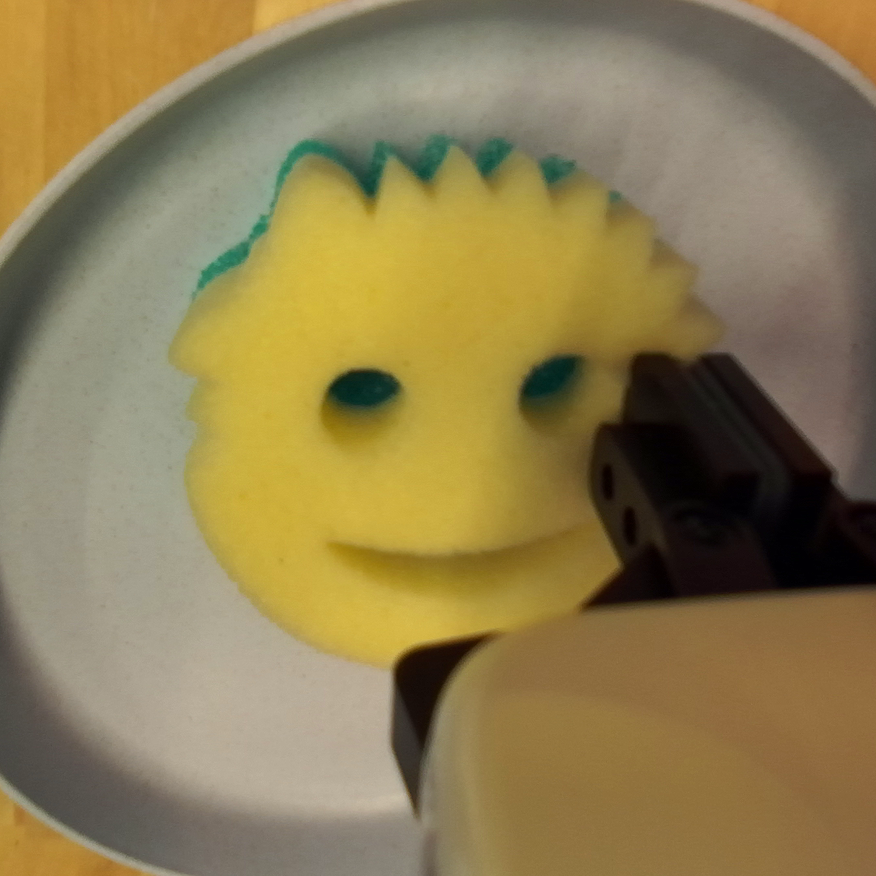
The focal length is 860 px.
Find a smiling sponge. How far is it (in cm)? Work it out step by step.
Position in the image: (429, 311)
Edges: (310, 643), (527, 155)
Span in the image = √((527 - 310)² + (643 - 155)²) = 534 px
Real span ≈ 9.8 cm
Distance from the camera = focal length · real span / span in the image = 860 · 9.8 / 534 = 15.8 cm
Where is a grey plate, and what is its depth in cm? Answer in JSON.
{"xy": [186, 737], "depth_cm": 24.1}
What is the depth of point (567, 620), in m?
0.078
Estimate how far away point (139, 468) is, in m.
0.194
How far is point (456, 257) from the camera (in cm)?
14.0
